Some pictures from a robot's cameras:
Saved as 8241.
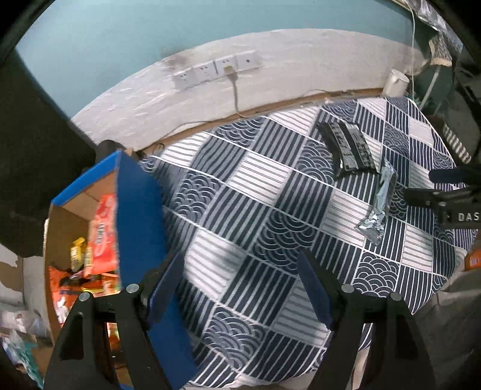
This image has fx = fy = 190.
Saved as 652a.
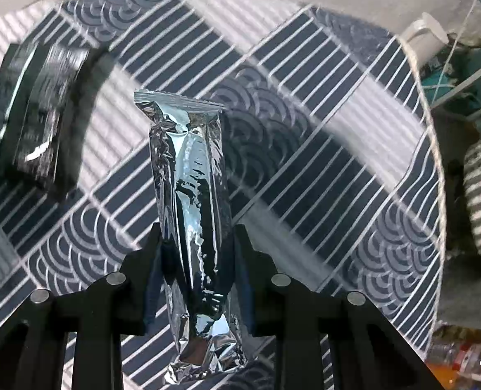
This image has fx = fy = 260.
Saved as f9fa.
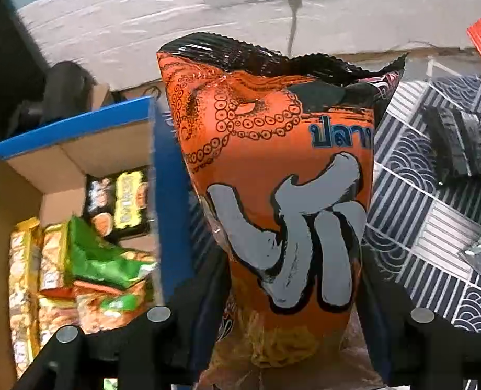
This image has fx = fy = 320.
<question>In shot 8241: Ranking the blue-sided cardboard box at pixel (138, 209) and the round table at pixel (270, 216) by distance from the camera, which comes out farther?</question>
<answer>Of the blue-sided cardboard box at pixel (138, 209) and the round table at pixel (270, 216), the one sitting further away is the round table.</answer>
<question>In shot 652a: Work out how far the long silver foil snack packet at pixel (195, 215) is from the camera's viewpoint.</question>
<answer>From where the picture was taken, the long silver foil snack packet at pixel (195, 215) is about 10.4 cm away.</answer>
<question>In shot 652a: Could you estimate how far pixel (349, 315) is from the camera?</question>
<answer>In camera coordinates, pixel (349, 315) has a depth of 6.8 cm.</answer>
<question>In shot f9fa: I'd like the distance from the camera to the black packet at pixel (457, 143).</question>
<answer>The estimated depth of the black packet at pixel (457, 143) from the camera is 28.3 cm.</answer>
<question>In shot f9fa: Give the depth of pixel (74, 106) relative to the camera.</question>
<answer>The picture puts pixel (74, 106) at a depth of 67.8 cm.</answer>
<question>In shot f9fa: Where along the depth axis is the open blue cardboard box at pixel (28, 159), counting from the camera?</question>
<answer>The open blue cardboard box at pixel (28, 159) appears at a camera distance of 28.9 cm.</answer>
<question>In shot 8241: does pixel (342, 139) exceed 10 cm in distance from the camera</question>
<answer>yes</answer>
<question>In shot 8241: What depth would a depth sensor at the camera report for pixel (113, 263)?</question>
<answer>Pixel (113, 263) is at a depth of 16.3 cm.</answer>
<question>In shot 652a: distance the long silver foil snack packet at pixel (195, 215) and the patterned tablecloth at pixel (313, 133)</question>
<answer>The estimated distance from the patterned tablecloth at pixel (313, 133) to the long silver foil snack packet at pixel (195, 215) is 9.8 cm.</answer>
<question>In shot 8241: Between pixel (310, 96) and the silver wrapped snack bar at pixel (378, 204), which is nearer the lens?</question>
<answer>In the depth comparison of the silver wrapped snack bar at pixel (378, 204) and pixel (310, 96), the closer one is the silver wrapped snack bar at pixel (378, 204).</answer>
